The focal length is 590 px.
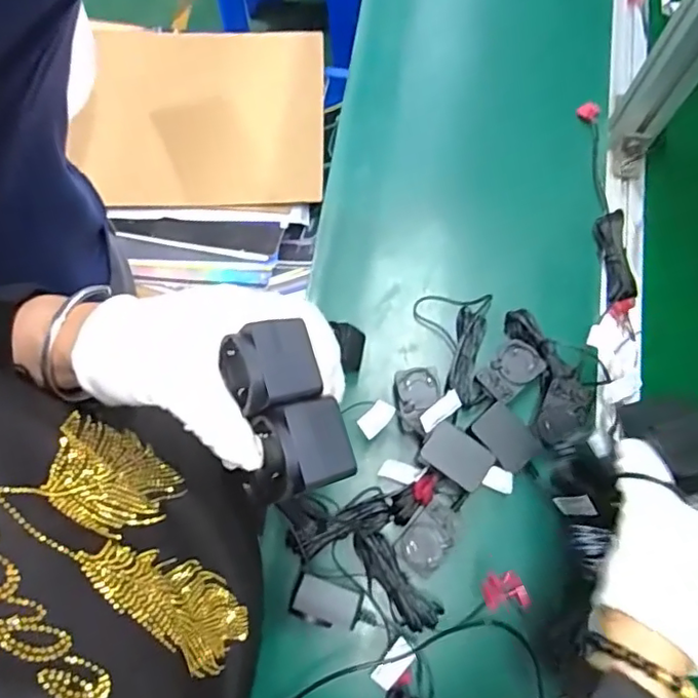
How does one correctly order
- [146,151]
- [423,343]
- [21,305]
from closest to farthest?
[21,305] → [423,343] → [146,151]

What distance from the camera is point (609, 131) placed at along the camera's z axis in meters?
0.643

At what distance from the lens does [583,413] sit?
52.5 centimetres

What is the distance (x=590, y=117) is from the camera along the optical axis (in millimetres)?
644

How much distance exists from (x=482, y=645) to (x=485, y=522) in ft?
0.336

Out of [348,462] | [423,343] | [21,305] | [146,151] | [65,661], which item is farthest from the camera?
[146,151]

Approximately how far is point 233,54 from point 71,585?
914 mm

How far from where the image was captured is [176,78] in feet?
3.026

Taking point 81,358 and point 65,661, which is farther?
point 81,358

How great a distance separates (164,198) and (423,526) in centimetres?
63.9

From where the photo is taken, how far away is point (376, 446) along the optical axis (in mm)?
565

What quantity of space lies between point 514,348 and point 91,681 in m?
0.450

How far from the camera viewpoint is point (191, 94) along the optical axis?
0.916 m

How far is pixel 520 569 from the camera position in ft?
1.718

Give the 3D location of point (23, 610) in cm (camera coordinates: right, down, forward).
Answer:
(-10.5, 8.4, 19.1)

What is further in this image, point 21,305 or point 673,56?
point 673,56

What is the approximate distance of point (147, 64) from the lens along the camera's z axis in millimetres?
933

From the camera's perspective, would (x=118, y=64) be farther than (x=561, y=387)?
Yes

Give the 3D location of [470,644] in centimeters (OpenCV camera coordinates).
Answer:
(10.3, 24.9, 49.9)

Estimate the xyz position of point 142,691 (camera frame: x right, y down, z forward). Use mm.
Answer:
(-70, 116, 199)

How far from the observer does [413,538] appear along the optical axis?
1.675 feet

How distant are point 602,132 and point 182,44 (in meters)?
0.681
